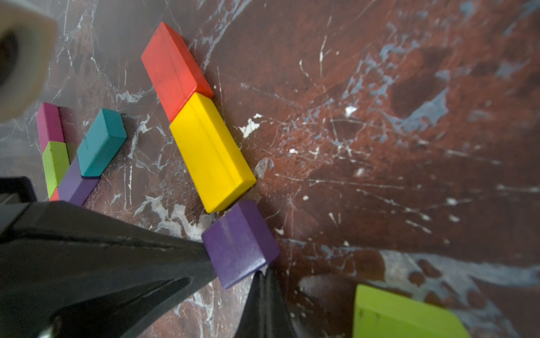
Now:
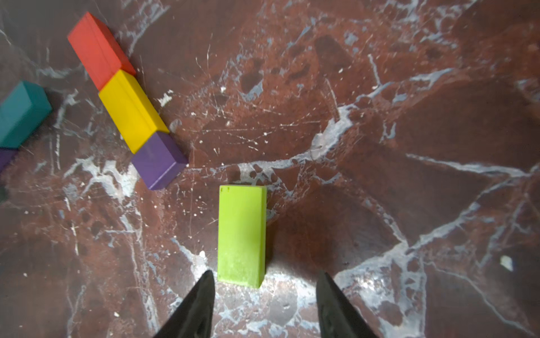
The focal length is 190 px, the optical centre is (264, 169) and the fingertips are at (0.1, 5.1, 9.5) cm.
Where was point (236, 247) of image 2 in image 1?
out of view
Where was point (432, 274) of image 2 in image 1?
out of view
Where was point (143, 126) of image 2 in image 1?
[223, 177]
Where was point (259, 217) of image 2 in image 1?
out of view
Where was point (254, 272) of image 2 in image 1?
out of view
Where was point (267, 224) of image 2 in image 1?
out of view
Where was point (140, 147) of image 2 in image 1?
[217, 209]
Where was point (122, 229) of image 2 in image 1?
[189, 297]
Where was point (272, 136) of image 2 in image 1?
[473, 209]
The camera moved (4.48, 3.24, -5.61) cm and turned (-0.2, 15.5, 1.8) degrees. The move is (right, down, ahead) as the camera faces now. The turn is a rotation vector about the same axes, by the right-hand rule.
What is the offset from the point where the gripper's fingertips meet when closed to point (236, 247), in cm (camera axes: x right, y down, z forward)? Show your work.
In image 1: out of view, so can't triangulate
Estimated depth ≈ 12.5 cm
Right of the camera ≈ -1.8 cm
Down from the camera ≈ 4.8 cm
Offset = (right, down, depth) - fingertips = (-1.8, 4.8, 12.5) - (0.1, 5.1, 9.5) = (-1.9, -0.3, 3.0) cm
Between the fingers? no
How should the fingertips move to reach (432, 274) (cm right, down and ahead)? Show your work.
In image 1: out of view, so can't triangulate
Estimated depth ≈ 11.2 cm
Right of the camera ≈ 10.0 cm
Down from the camera ≈ 5.7 cm
Offset = (right, down, depth) - fingertips = (10.0, 5.7, 11.2) - (0.1, 5.1, 9.5) = (9.9, 0.6, 1.7) cm
Between the fingers? no
